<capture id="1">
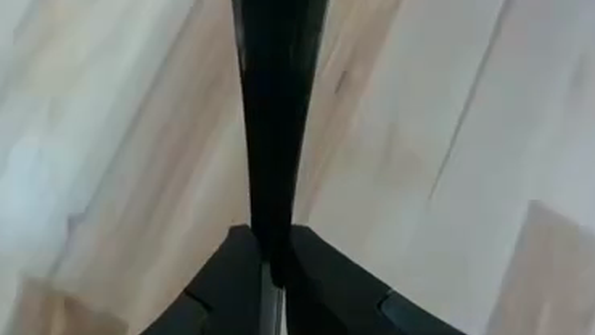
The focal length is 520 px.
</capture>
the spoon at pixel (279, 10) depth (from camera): 88 millimetres
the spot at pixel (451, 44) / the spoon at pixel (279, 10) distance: 166 millimetres
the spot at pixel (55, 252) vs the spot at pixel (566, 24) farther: The spot at pixel (566, 24)
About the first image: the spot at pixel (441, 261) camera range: 221 millimetres
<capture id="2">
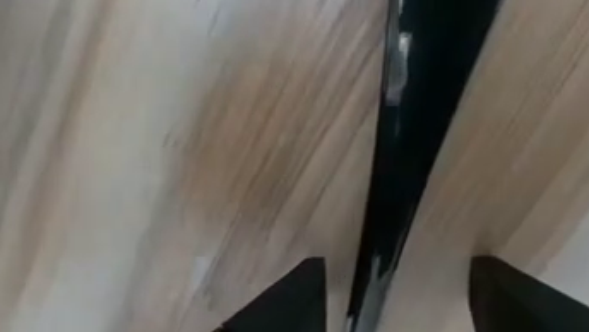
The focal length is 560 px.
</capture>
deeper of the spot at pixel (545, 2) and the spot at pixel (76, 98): The spot at pixel (76, 98)
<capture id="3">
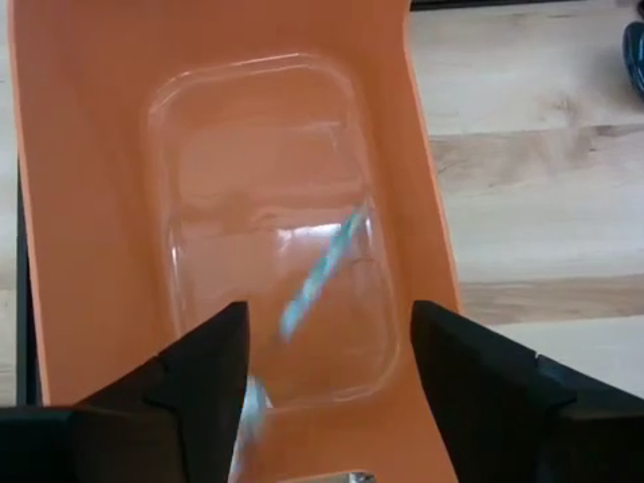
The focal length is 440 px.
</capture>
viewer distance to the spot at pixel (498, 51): 324 millimetres
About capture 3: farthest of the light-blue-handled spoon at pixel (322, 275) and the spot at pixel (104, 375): The light-blue-handled spoon at pixel (322, 275)
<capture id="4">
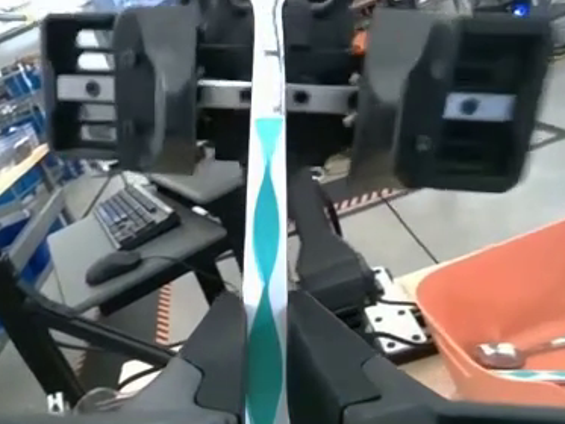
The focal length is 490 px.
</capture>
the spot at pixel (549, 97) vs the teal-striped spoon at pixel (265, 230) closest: The teal-striped spoon at pixel (265, 230)
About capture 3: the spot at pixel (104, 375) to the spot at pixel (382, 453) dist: 139 millimetres
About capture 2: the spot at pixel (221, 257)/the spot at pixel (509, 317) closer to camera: The spot at pixel (509, 317)
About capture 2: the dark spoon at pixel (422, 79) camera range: 91 millimetres
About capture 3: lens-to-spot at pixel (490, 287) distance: 301 millimetres
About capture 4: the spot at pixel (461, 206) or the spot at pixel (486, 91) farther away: The spot at pixel (461, 206)
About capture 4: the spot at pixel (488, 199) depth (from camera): 2778 millimetres
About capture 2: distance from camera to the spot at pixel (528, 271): 100 millimetres
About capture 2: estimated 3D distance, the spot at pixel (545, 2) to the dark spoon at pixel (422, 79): 22 millimetres
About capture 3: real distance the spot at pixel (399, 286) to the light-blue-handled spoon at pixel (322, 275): 50 millimetres
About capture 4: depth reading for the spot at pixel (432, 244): 2539 millimetres
